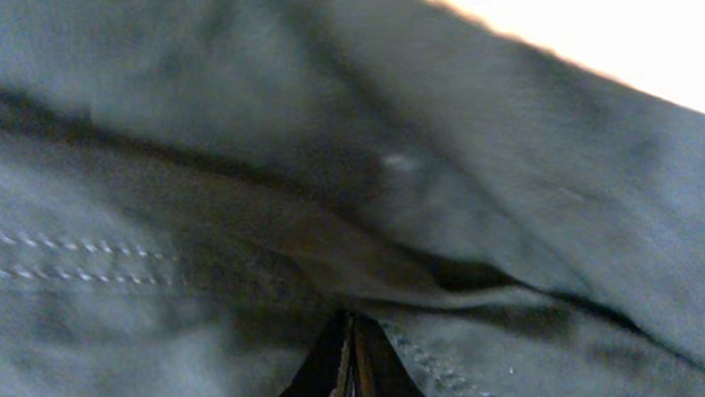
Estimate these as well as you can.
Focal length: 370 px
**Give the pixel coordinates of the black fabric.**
(355, 221)

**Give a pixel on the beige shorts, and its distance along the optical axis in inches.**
I can't spot any beige shorts.

